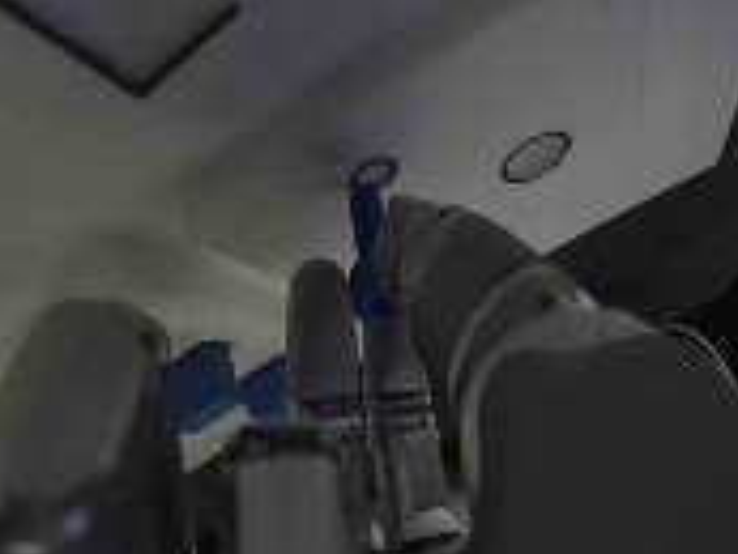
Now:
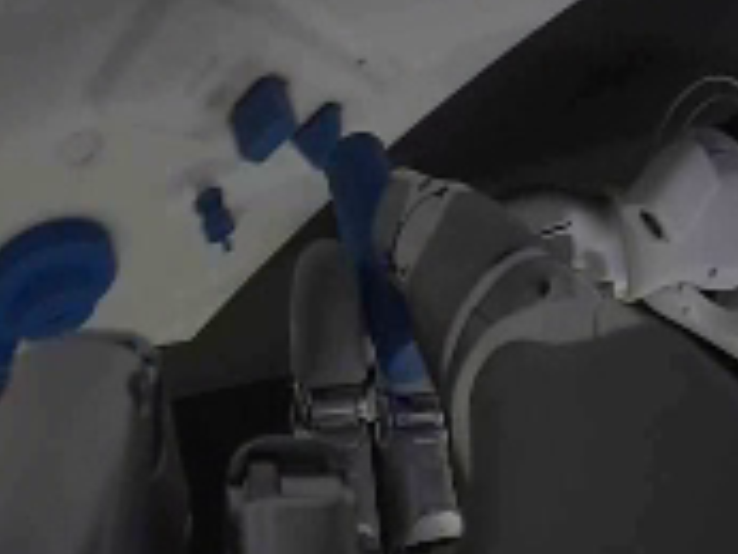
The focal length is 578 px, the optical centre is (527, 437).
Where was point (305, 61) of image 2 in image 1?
[249, 327]
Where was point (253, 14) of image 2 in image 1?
[189, 289]
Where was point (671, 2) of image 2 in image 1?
[651, 237]
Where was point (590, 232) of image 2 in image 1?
hidden
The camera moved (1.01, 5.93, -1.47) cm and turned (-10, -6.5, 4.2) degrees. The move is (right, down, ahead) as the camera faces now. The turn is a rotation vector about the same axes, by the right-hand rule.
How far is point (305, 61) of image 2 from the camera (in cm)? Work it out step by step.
In image 1: (249, 327)
Lens distortion: too large to triangulate
Depth ≈ 19.0 cm
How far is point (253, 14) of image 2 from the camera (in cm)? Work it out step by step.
In image 1: (189, 289)
Lens distortion: too large to triangulate
Depth ≈ 15.6 cm
